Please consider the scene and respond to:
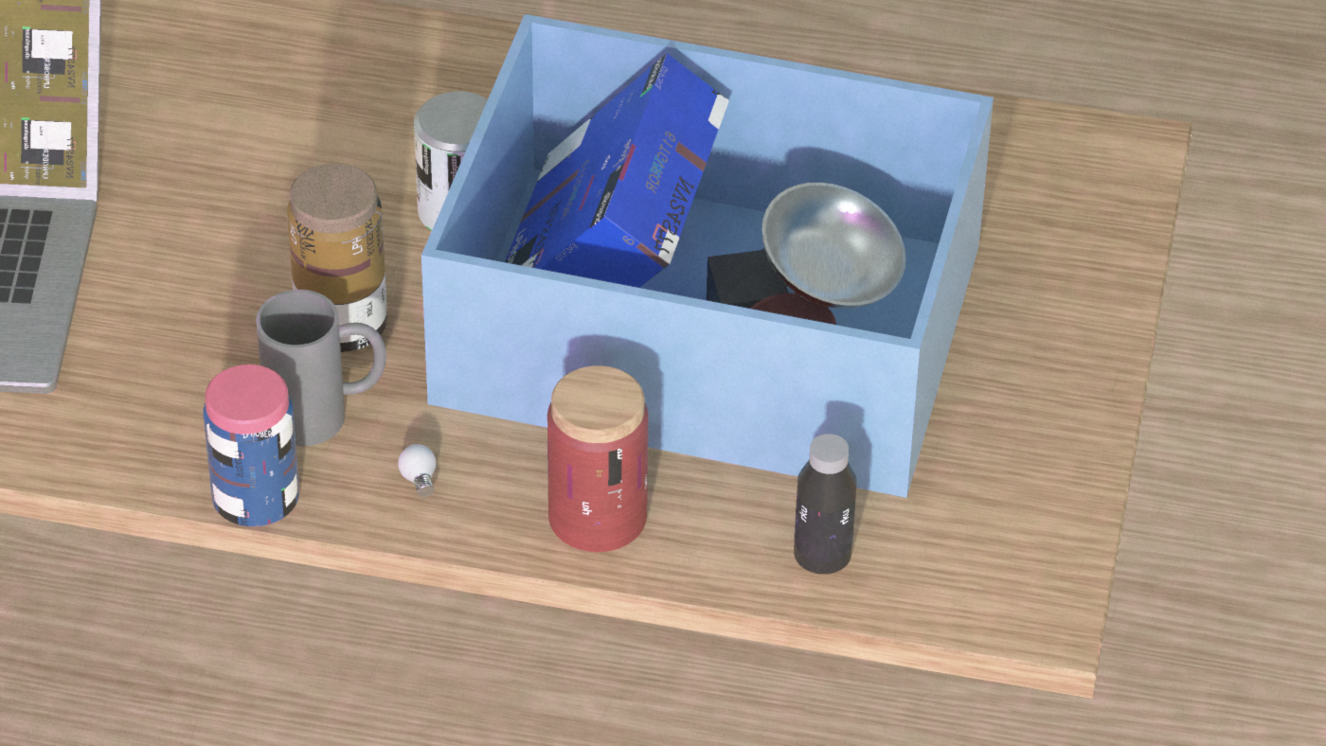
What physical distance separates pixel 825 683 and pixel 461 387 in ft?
2.98

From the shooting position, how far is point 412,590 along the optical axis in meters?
4.05

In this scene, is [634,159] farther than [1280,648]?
No

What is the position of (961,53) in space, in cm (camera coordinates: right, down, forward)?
(35.4, -37.9, 464.5)

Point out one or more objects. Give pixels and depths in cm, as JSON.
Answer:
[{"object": "bulb", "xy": [418, 468], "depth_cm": 312.2}, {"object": "box", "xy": [623, 181], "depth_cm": 313.3}]

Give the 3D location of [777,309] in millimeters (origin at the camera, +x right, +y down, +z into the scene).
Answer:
(93, -52, 3211)

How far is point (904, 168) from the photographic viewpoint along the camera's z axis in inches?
129.48

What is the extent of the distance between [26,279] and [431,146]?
357 millimetres

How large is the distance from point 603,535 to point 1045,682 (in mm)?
362

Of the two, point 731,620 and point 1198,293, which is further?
point 1198,293

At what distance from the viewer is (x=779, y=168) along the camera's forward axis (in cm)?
332.5

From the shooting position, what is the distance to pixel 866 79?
3233 mm

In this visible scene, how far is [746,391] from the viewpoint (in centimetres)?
309.9

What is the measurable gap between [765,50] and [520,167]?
1341 mm

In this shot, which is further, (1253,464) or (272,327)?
(1253,464)

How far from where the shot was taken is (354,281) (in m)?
3.18

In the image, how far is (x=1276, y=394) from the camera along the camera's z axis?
426.1cm

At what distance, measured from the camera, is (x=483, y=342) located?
3.13 m
